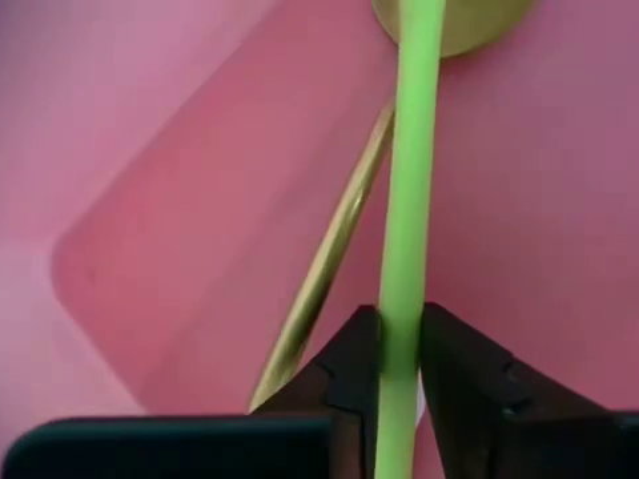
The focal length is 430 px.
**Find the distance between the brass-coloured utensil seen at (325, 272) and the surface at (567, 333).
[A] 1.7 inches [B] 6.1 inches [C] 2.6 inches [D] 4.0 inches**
[C]

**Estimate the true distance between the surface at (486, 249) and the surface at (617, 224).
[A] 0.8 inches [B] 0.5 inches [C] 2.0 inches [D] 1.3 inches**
[D]

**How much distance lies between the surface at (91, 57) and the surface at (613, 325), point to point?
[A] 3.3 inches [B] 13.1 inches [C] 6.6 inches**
[C]

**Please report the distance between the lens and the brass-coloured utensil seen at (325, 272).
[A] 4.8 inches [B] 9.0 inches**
[A]

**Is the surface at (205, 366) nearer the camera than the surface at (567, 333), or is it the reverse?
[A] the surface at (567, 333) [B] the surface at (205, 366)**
[A]

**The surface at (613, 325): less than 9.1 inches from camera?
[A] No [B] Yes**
[B]

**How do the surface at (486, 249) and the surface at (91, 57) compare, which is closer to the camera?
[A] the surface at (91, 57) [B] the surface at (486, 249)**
[B]

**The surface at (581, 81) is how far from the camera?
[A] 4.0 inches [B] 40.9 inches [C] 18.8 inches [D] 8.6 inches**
[A]

